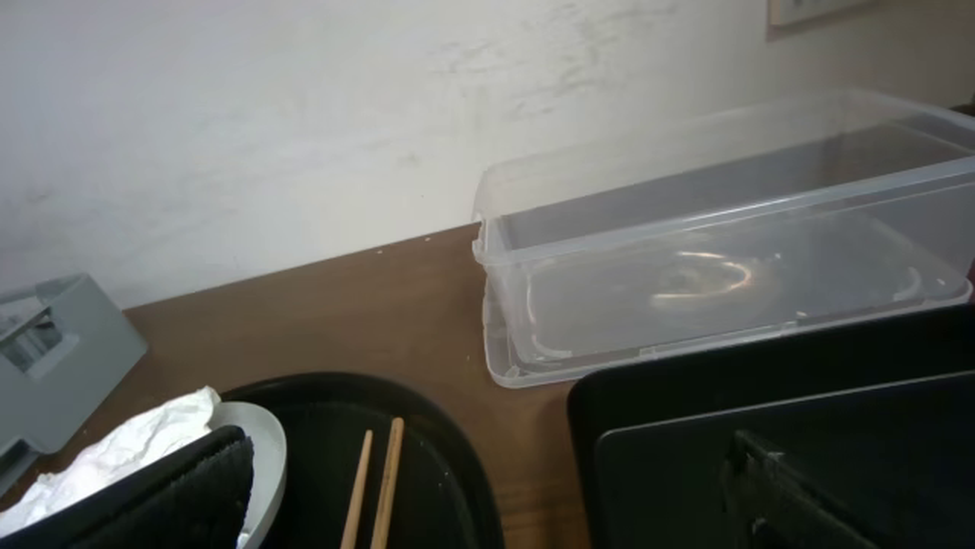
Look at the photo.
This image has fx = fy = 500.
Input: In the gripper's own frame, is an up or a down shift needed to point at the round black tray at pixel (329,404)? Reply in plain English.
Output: In the gripper's own frame, pointing straight at the round black tray at pixel (329,404) requires the gripper to move down.
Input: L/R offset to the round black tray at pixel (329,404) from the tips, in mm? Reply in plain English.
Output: Seen from the wrist camera, the round black tray at pixel (329,404) is offset from the fingertips by 120 mm to the left.
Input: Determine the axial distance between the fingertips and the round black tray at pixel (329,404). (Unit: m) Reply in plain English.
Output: The forward distance from the fingertips along the approach axis to the round black tray at pixel (329,404) is 0.231 m.
